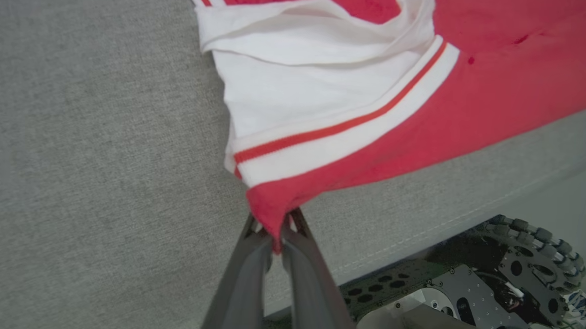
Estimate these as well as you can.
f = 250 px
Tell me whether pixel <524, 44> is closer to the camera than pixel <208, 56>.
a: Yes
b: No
b
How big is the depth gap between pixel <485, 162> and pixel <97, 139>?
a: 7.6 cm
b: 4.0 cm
a
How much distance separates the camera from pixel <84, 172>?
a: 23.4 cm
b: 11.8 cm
b
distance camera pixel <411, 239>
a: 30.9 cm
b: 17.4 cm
b
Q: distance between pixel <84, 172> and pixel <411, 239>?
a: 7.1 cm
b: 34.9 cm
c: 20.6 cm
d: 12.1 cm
c
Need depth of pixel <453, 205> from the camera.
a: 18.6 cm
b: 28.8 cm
a
